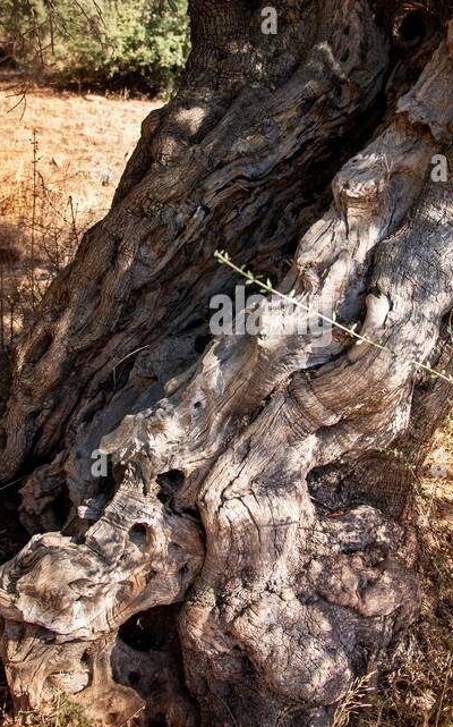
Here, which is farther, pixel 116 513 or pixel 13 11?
pixel 13 11

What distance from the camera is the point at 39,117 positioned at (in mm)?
9749

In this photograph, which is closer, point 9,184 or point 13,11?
point 13,11

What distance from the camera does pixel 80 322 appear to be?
3861 mm

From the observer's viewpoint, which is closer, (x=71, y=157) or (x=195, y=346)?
(x=195, y=346)

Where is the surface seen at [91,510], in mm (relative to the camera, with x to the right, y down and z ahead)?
(-450, 493, 3180)

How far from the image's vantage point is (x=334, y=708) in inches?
118

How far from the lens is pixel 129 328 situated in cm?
379

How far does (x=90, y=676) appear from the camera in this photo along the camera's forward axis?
3109mm

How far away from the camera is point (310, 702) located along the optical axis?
9.81ft

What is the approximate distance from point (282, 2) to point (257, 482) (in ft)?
6.49

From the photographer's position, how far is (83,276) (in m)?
3.88

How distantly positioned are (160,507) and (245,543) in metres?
0.30

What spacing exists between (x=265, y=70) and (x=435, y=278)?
127 cm

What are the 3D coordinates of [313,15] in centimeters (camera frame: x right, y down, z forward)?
(35, -138, 374)

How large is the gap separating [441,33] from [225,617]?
90.8 inches

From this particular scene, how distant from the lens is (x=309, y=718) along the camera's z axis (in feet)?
9.83

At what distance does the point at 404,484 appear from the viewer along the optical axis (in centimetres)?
335

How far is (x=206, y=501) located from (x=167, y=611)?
1.84 feet

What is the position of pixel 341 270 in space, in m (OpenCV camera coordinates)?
(0.37, -0.30, 3.04)

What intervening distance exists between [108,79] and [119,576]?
9.58 m

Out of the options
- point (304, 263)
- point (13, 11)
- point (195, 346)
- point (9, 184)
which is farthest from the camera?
point (9, 184)

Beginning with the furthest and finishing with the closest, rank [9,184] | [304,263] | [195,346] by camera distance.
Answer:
[9,184]
[195,346]
[304,263]
